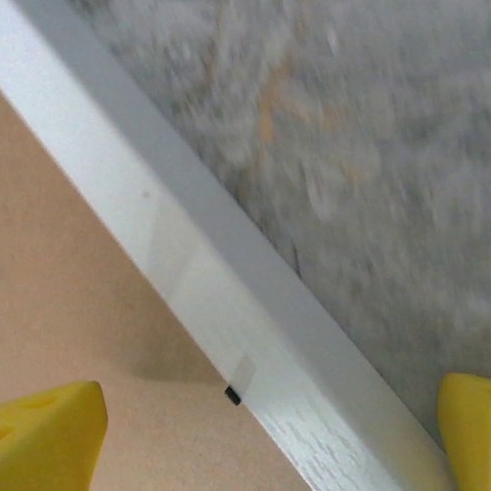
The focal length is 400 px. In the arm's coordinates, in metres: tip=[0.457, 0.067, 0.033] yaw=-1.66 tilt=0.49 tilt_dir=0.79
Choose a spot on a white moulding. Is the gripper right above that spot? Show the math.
White moulding: at (343, 429)
Going straight down, the gripper lands at: (270, 397)
Gap right in the picture ≈ 0.017 m
Gap up in the picture ≈ -0.002 m
Picture right, in the arm's axes = (cos(yaw), sin(yaw)) = (cos(-1.66), sin(-1.66)) = (-0.089, -0.996)
Picture up, in the arm's axes = (-sin(yaw), cos(yaw)) = (0.996, -0.089)
Move = gap right × picture right + gap up × picture up = 0.017 × (-0.089, -0.996) + (-0.002) × (0.996, -0.089) = (-0.004, -0.017) m
Target = tip + move = (0.457, 0.067) + (-0.004, -0.017) = (0.453, 0.050) m
Distance to move = √((-0.004)² + (-0.017)²) = 0.017 m
Lined up (within 0.02 m)? 0.017 < 0.02, so yes
